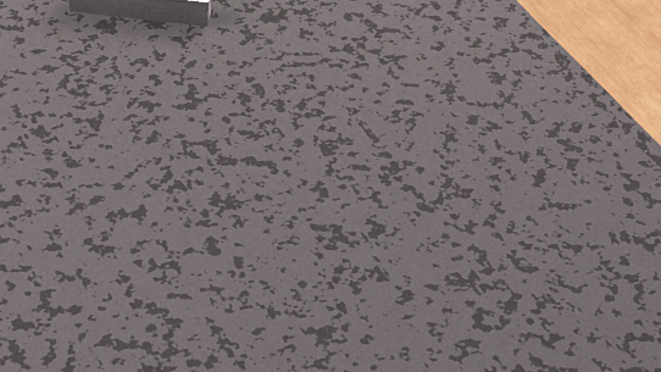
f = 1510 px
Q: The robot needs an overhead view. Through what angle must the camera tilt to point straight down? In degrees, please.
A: 49
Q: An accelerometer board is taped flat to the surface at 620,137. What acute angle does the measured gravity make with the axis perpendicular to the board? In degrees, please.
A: 0
